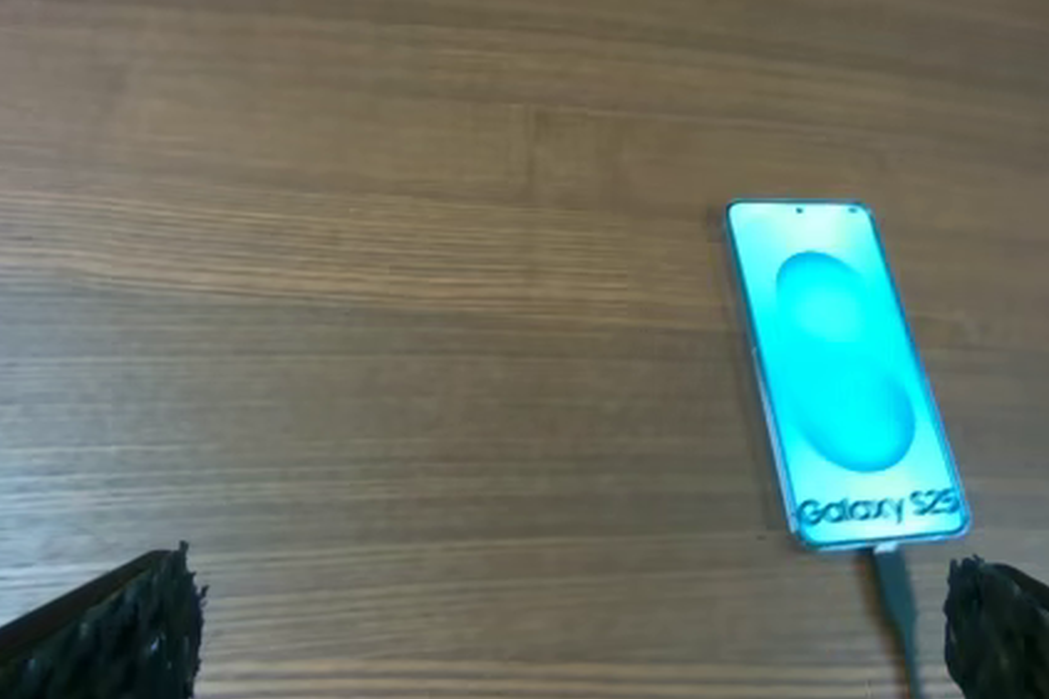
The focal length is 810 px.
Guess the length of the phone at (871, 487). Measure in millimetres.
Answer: around 145 millimetres
